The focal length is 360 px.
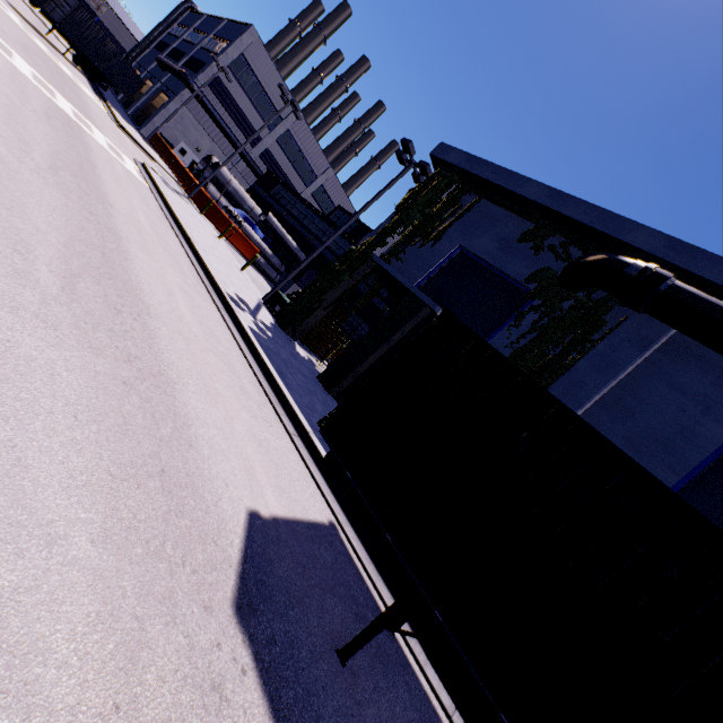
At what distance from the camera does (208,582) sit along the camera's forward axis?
319cm

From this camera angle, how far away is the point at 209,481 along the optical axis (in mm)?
4254

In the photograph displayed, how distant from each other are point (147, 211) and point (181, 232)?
1859 mm

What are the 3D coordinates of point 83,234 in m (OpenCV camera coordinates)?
(-5.00, -2.28, 6.49)

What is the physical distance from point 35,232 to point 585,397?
1212 centimetres

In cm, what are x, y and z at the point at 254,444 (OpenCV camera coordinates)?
(-176, 137, 596)

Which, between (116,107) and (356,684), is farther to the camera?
(116,107)

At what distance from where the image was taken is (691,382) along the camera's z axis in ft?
31.1

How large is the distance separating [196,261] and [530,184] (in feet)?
39.6

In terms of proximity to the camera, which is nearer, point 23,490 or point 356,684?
point 23,490

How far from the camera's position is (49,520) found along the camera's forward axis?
249 centimetres

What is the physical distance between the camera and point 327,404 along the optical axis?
465 inches

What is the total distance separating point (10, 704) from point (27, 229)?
565cm

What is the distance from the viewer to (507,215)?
14.1 meters

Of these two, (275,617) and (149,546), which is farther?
(275,617)

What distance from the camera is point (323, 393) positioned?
12781 millimetres

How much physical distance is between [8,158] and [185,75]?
124 feet

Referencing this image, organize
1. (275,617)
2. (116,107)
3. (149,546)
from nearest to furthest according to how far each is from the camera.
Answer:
1. (149,546)
2. (275,617)
3. (116,107)

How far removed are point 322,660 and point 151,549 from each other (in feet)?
6.84

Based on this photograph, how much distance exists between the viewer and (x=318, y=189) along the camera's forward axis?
4944 centimetres

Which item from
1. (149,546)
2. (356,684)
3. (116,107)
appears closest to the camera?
(149,546)

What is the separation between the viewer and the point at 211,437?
16.5ft

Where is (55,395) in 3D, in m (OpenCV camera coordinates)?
(-2.81, 0.32, 3.32)
